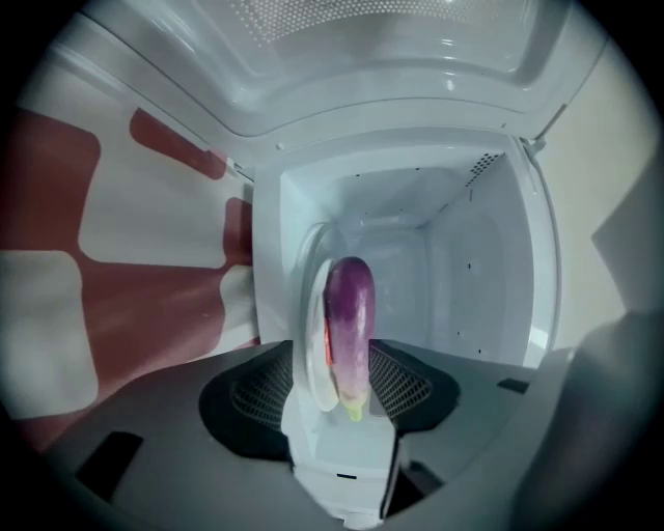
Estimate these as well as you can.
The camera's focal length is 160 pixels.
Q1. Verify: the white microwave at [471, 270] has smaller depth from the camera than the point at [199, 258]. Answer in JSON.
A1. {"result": false}

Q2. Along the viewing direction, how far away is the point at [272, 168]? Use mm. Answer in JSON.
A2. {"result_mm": 103}

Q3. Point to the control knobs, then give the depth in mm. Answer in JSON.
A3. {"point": null, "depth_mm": null}

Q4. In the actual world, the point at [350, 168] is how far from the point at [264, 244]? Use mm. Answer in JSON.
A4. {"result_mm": 86}

